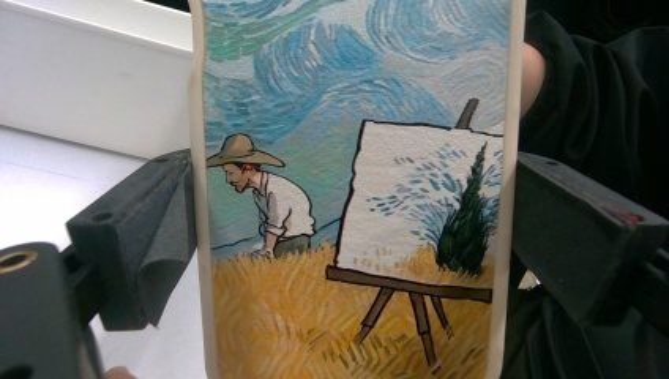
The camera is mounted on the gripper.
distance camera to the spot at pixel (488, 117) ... 0.078 meters.
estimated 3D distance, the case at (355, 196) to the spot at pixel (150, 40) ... 0.196 meters.
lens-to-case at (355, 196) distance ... 0.079 meters.
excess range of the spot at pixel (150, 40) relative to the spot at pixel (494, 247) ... 0.125 meters.
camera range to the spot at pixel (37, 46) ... 0.212 meters.
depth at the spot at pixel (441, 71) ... 0.076 meters.
